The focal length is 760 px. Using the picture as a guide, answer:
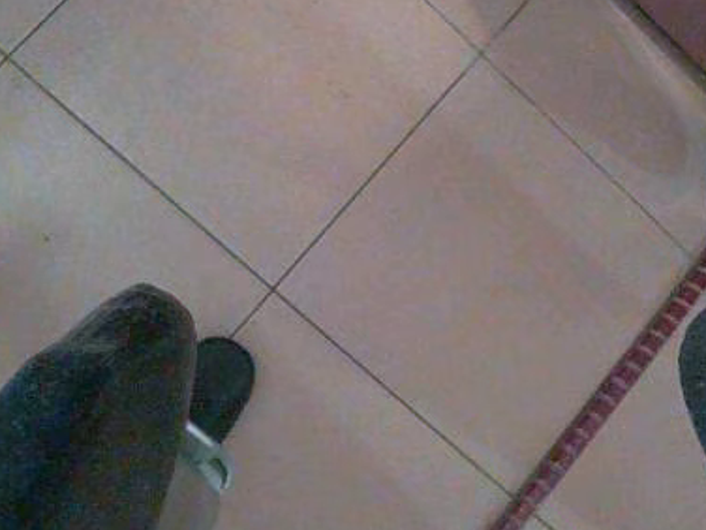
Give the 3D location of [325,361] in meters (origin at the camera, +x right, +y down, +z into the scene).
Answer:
(-0.024, 0.086, 0.674)

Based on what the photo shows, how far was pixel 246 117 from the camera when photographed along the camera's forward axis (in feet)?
2.180

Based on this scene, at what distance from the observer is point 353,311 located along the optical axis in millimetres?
674

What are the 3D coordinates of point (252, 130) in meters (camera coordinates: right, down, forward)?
(-0.087, -0.117, 0.665)

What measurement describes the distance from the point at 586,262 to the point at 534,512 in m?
0.239

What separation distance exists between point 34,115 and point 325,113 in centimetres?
24.4

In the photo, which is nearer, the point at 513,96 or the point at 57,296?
the point at 57,296

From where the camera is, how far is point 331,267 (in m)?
0.671

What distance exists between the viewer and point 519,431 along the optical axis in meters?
0.690

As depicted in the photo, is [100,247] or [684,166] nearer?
[100,247]

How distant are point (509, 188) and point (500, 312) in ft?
0.379

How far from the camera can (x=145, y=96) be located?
651 millimetres

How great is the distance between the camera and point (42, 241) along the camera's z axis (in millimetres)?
637

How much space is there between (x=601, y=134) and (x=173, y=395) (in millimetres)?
690

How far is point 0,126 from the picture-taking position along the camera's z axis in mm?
630

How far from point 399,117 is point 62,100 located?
288mm

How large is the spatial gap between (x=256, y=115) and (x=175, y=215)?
4.39 inches

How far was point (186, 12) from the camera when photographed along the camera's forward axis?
66.1 centimetres

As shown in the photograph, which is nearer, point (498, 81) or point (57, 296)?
point (57, 296)

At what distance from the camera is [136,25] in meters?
0.653

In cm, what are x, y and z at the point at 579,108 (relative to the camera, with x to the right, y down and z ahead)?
(21.5, -14.9, 71.5)
